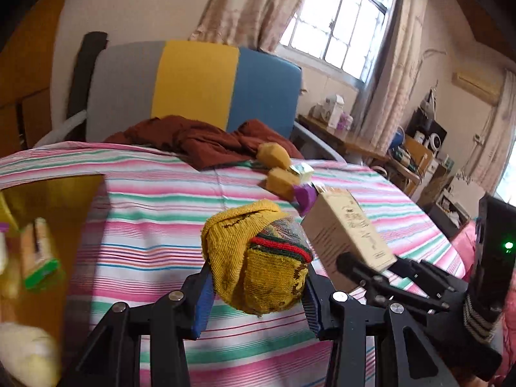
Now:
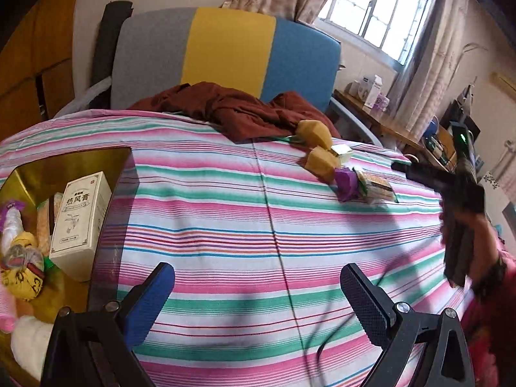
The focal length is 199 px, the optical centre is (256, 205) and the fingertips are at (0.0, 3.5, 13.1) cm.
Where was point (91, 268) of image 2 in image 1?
[68, 282]
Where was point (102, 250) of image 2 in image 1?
[77, 266]
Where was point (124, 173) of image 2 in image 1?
[98, 199]
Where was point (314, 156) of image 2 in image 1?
[272, 176]
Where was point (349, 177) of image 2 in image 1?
[308, 192]
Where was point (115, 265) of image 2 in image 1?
[90, 280]
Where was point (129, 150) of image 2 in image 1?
[103, 178]
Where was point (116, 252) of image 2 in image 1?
[91, 268]
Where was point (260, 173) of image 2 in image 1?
[221, 196]
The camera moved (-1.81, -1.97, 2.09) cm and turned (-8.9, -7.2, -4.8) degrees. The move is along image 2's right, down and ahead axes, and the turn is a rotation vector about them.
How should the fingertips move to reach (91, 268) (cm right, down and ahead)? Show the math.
Same point in image 1: (68, 282)
Lens distortion: too large to triangulate
Depth by eye ≈ 11.9 cm
Right of the camera ≈ -14.1 cm
Down from the camera ≈ 5.3 cm
From the fingertips = (right, down, depth) - fingertips = (-14.1, 5.3, 11.9) - (0.0, 3.5, 13.1) = (-14.1, 1.8, -1.2) cm
Is that point where the fingertips would close? no
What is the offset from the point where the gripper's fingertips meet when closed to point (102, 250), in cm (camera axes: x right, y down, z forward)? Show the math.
Same point in image 1: (77, 266)
Lens distortion: too large to triangulate
Depth by eye ≈ 11.9 cm
Right of the camera ≈ -12.2 cm
Down from the camera ≈ 3.5 cm
From the fingertips = (right, down, depth) - fingertips = (-12.2, 3.5, 11.9) - (0.0, 3.5, 13.1) = (-12.2, 0.0, -1.2) cm
Is that point where the fingertips would close? no
